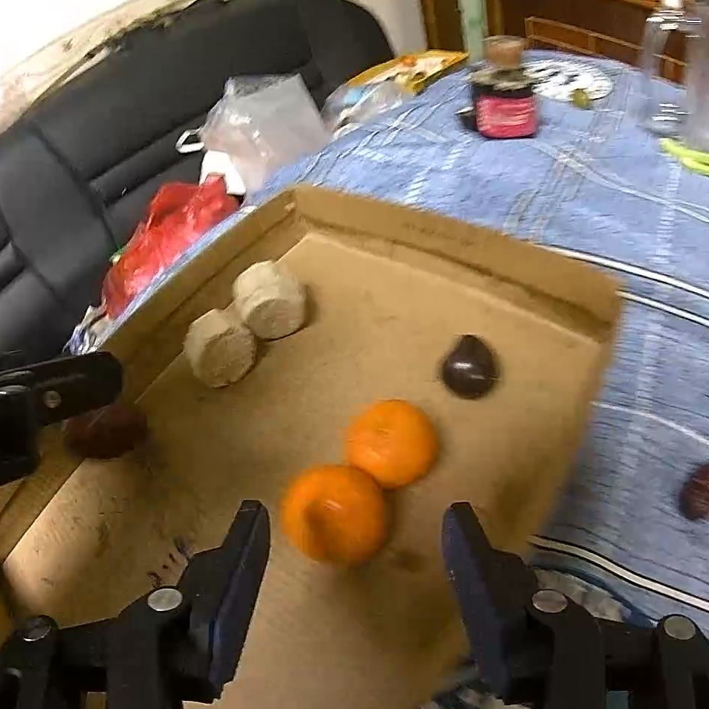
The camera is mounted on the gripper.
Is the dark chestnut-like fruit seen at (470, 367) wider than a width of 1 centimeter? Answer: yep
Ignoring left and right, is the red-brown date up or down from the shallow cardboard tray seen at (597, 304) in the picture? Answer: down
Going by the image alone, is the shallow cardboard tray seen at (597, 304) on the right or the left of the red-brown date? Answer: right
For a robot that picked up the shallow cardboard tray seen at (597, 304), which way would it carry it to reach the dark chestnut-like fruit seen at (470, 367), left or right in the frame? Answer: left
